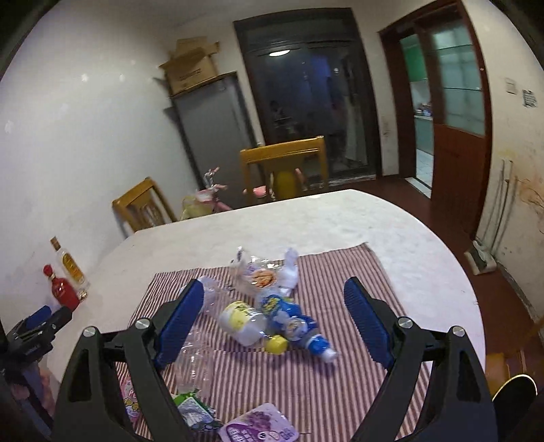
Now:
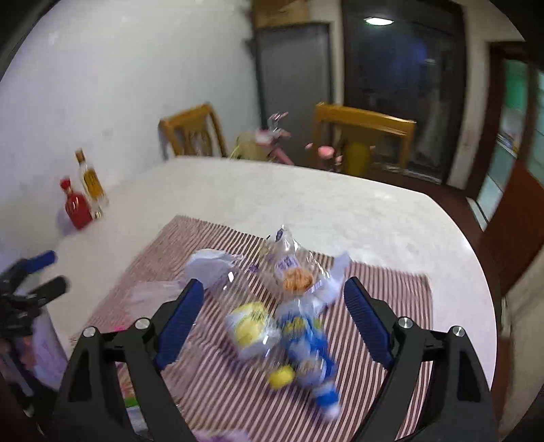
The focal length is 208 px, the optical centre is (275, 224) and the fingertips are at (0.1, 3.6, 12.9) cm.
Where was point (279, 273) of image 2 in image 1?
[247, 279]
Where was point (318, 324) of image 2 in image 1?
[289, 300]
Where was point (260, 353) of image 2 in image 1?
[257, 339]
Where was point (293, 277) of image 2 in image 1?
[259, 278]
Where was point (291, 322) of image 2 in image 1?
[267, 304]
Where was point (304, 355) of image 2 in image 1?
[285, 321]
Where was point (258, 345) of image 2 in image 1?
[249, 325]
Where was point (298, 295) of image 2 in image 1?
[267, 287]
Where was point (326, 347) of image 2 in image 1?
[302, 313]
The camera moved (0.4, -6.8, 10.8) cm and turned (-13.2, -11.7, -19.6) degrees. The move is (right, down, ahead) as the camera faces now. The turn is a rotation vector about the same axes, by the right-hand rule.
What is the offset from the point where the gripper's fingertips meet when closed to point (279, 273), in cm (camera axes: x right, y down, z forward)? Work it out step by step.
In image 1: (247, 279)
Lens distortion: small
Without the rotation = (247, 279) rotated by (13.2, 11.7, 19.6) degrees = (281, 225)
Parallax in y = 225 - 273 = -48 px
Pixels from centre = 225 - 224 = 1 px
Depth = (focal length * move down - pixels from centre * move ahead) / parallax = (208 * (-6.8) - 1 * 10.8) / (-48) = (-1414.4 - 10.8) / (-48) = -1425.2 / (-48) = 29.7 cm
Right of the camera: about 0.6 cm
Down from the camera: about 7.2 cm
From the fingertips = (right, down, depth) - fingertips = (0.6, 7.2, 29.7) - (0.1, 3.6, 12.9) = (0.5, 3.6, 16.8) cm
If I closed now, would that point be between the fingertips? no
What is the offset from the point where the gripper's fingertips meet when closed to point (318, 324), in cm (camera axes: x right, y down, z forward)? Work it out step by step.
In image 1: (289, 300)
Lens distortion: too large to triangulate
Depth: about 23.8 cm
Right of the camera: about 5.4 cm
Down from the camera: about 12.8 cm
From the fingertips = (right, down, depth) - fingertips = (5.4, 12.8, 23.8) - (0.1, 3.6, 12.9) = (5.3, 9.2, 10.9) cm
If I closed now, would that point be between the fingertips? no
